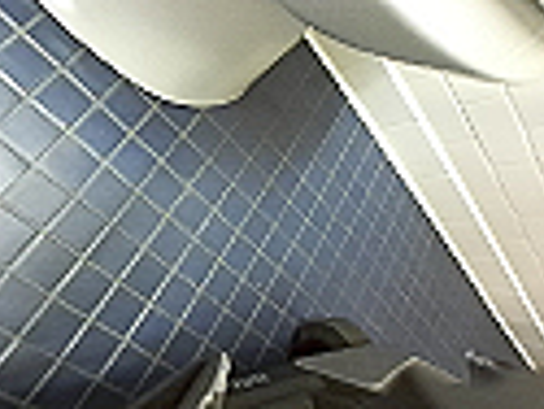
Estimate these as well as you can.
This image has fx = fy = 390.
Measure pixel (276, 306) to pixel (110, 328), straight line. Answer in cm.
Around 26.1 centimetres.

the depth at pixel (184, 289)? Answer in cm.
Around 53.9 centimetres.

I'm trying to figure out how much farther back pixel (276, 306) is than pixel (76, 219). Any idea? Answer in cm.
Around 17.6 centimetres.

Checking: how far is pixel (354, 319) from my camera right now? Answer in cm.
Around 75.6 centimetres.

How far away from the viewer does pixel (163, 89) sit? Answer in cm.
Around 51.0 centimetres.

Give the depth of pixel (467, 137) relative to the camera. Answer in cm.
Around 74.0 centimetres.

What's the spatial distance between pixel (163, 89) and pixel (76, 219)? Answer in cm.
Around 19.6 centimetres.

